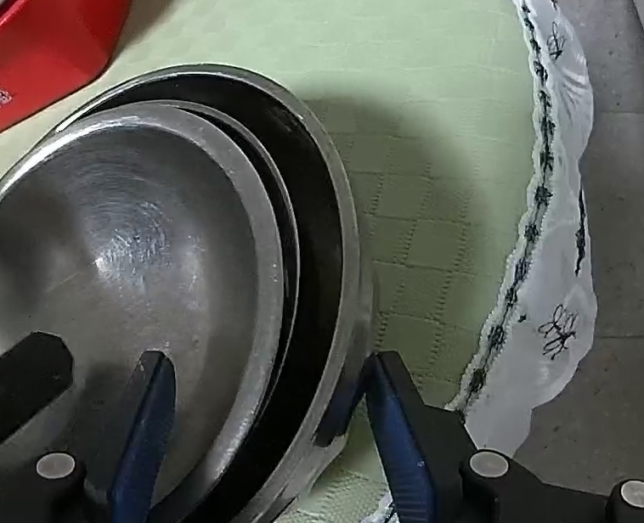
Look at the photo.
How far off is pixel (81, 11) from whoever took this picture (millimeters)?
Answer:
236 millimetres.
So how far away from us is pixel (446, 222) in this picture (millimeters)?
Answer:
159 millimetres.
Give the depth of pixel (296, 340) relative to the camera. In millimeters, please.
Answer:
114 millimetres.
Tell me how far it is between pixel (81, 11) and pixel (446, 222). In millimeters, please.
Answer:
219 millimetres.
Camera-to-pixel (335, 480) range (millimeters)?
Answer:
139 millimetres.
